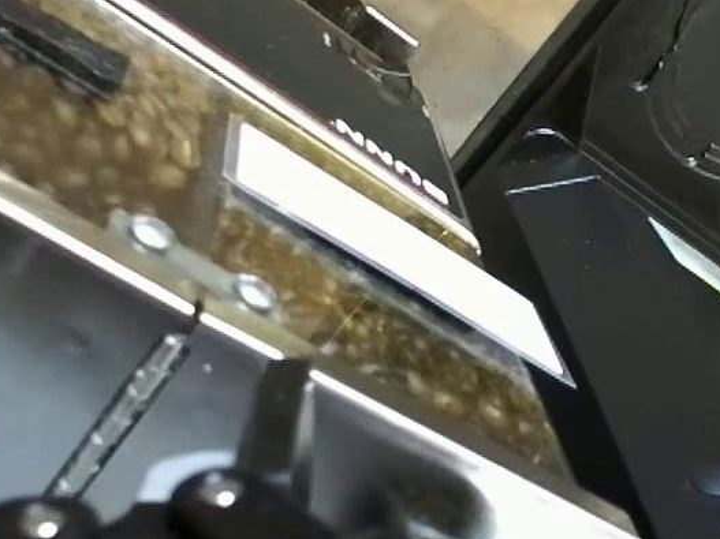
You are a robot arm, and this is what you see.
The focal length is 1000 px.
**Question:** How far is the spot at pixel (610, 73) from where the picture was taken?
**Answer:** About 59.2 centimeters

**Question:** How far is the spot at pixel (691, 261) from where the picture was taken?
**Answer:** About 53.4 centimeters

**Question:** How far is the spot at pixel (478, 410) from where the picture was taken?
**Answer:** About 22.1 centimeters

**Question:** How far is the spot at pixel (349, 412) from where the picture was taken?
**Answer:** About 18.2 centimeters

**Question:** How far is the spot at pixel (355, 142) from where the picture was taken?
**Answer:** About 32.8 centimeters

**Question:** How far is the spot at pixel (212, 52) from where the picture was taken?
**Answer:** About 30.7 centimeters

